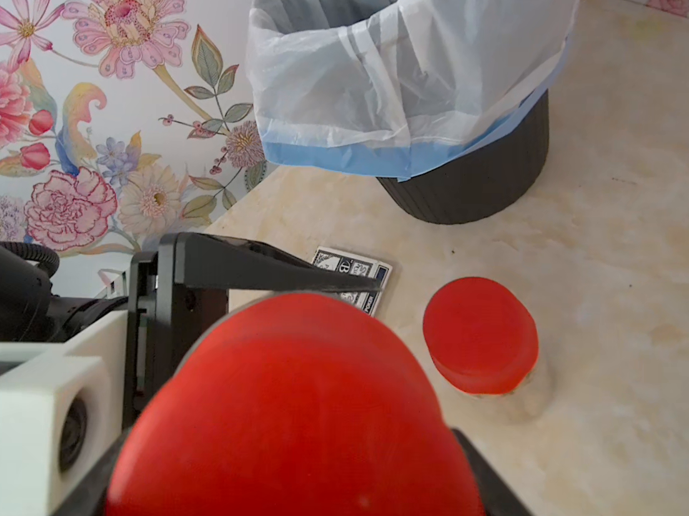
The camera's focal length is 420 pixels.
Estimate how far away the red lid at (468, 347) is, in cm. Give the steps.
True size: about 6.7 cm
Endpoints: (442, 374), (517, 299)
Size in the image = sqrt((517 - 442)^2 + (374 - 299)^2) = 106 px
Depth = focal length * true size / size in the image = 420 * 6.7 / 106 = 26.5 cm
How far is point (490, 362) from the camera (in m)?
0.265
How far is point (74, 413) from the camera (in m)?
0.109
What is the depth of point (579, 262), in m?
0.382
